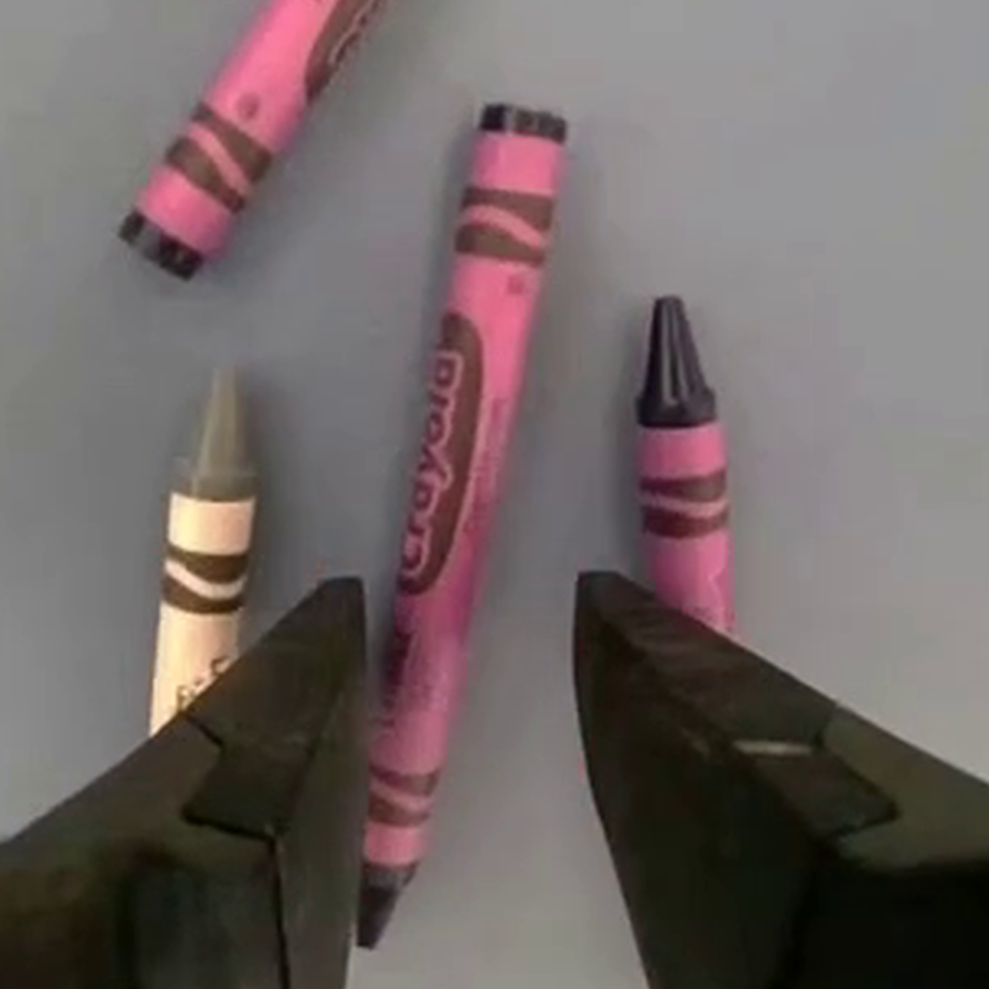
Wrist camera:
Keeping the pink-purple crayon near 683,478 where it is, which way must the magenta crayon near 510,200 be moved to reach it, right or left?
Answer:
right
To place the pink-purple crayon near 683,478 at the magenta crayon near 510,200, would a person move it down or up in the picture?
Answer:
up
